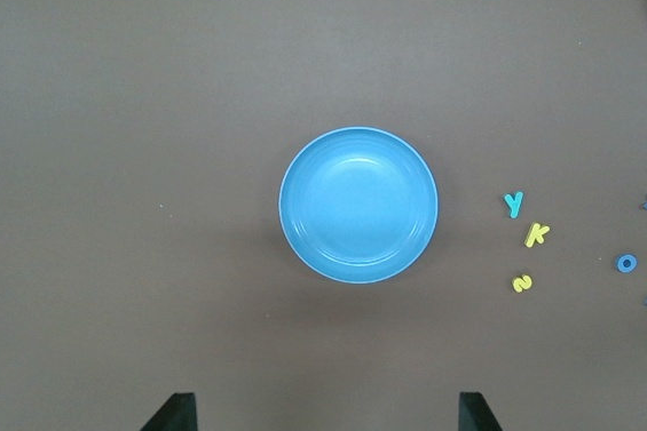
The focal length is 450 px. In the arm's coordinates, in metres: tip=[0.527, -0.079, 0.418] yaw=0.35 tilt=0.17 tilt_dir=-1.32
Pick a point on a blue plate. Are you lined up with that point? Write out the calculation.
Blue plate: pixel (357, 190)
Where the gripper would land: (354, 200)
Error right in the image ≈ 0.005 m
Error up in the image ≈ 0.013 m
Image right, in the arm's axes = (cos(yaw), sin(yaw)) = (cos(0.35), sin(0.35)) = (0.939, 0.343)
Image up, in the arm's axes = (-sin(yaw), cos(yaw)) = (-0.343, 0.939)
Move = error right · image right + error up · image up = 0.005 · (0.939, 0.343) + 0.013 · (-0.343, 0.939) = (0.000, 0.014) m
New position = tip + move = (0.527, -0.079) + (0.000, 0.014) = (0.527, -0.065) m
Length of the move = √(0.000² + 0.014²) = 0.014 m
Lined up (within 0.02 m)? 0.014 < 0.02, so yes
